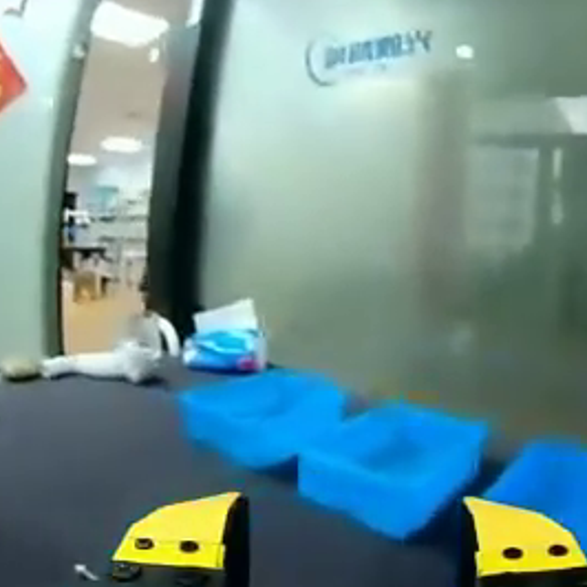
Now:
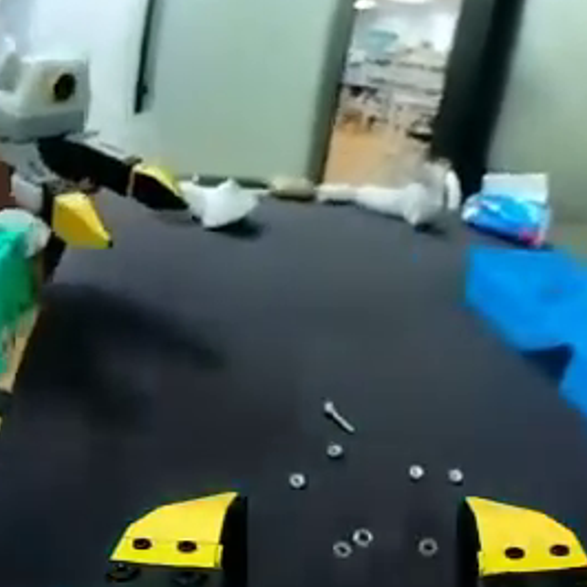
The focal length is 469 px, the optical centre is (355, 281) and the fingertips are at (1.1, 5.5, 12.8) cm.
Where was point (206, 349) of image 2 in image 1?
out of view
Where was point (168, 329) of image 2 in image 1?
out of view
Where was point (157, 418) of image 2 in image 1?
out of view
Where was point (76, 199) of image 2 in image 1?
out of view
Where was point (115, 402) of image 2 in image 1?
out of view
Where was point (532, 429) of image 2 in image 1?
[281, 538]
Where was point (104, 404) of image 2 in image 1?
out of view
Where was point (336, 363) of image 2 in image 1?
[89, 525]
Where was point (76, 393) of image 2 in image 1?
out of view
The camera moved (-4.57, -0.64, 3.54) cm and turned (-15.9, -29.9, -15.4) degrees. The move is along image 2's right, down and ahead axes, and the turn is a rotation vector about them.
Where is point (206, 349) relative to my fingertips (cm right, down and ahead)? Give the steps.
In image 1: out of view, so can't triangulate
Depth ~ 33.0 cm
Right of the camera ~ -11.0 cm
Down from the camera ~ 5.0 cm
From the fingertips = (right, down, depth) - fingertips = (-11.0, 5.0, 33.0) - (1.1, 5.5, 12.8) = (-12.1, -0.5, 20.2) cm
Is that point where the fingertips would close? no
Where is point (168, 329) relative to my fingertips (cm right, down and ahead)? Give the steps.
In image 1: out of view, so can't triangulate
Depth ~ 34.1 cm
Right of the camera ~ -14.4 cm
Down from the camera ~ 3.7 cm
From the fingertips = (right, down, depth) - fingertips = (-14.4, 3.7, 34.1) - (1.1, 5.5, 12.8) = (-15.5, -1.8, 21.3) cm
Is that point where the fingertips would close? no
